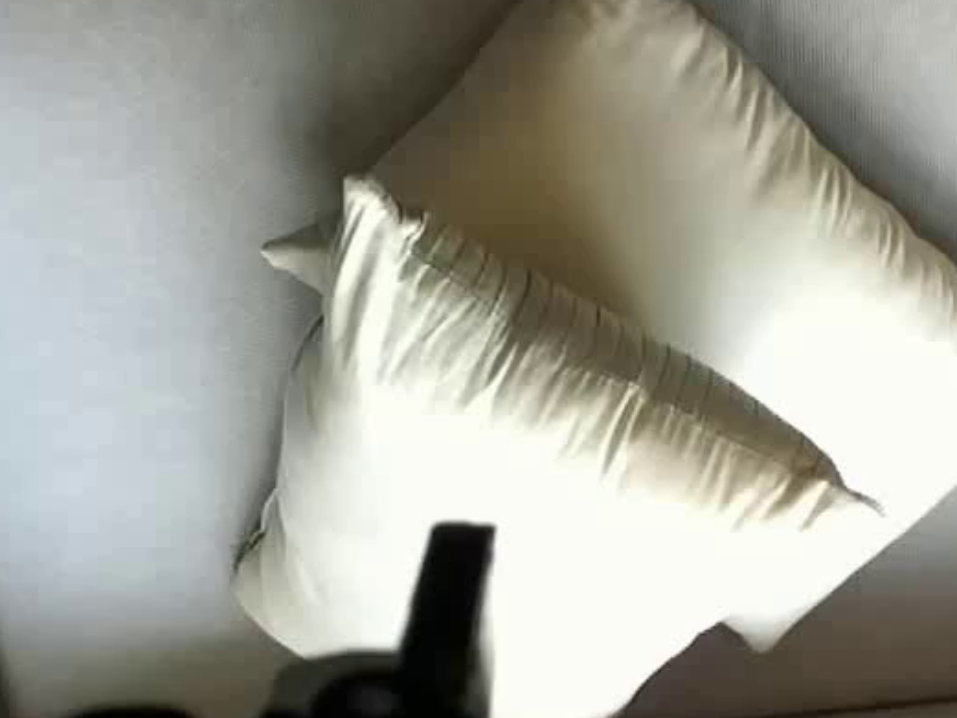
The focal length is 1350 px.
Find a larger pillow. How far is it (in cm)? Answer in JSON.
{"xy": [713, 195], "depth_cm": 70.8}
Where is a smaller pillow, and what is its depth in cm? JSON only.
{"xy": [496, 476], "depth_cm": 60.2}
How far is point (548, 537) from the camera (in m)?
0.621
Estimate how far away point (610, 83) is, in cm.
68.4
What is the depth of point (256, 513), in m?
0.883
